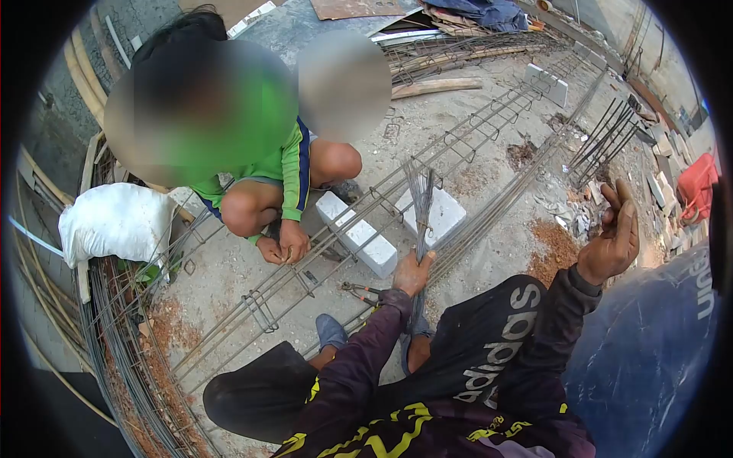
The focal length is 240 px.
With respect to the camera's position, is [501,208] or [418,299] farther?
[501,208]

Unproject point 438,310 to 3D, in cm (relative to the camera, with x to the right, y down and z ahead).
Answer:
(23.4, 25.5, 75.0)

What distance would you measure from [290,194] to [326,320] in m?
0.433

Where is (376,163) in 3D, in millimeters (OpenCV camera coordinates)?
(33, -336, 1064)

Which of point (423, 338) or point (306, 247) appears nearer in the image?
point (423, 338)

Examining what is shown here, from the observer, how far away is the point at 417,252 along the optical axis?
1.705 feet

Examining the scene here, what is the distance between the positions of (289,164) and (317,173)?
9.0cm

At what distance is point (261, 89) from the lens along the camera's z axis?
1.396 feet

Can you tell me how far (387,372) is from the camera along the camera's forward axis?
0.634 meters

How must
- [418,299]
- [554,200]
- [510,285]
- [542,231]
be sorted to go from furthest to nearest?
[554,200] → [542,231] → [418,299] → [510,285]

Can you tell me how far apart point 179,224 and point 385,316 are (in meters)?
1.412

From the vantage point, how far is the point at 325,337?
0.724 m

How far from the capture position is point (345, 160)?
610mm

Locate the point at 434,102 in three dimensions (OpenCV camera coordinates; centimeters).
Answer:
(38.7, -78.7, 119.7)

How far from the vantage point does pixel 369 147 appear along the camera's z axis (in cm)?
110.3

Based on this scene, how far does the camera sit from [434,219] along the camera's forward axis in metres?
0.849

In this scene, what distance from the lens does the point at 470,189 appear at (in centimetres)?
92.7

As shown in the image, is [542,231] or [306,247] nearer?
[306,247]

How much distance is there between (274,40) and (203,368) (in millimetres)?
2012

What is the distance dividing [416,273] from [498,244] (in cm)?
49.9

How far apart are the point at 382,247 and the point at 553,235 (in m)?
0.715

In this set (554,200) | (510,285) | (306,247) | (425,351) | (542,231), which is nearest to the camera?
(510,285)

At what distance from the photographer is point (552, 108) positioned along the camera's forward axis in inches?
44.85
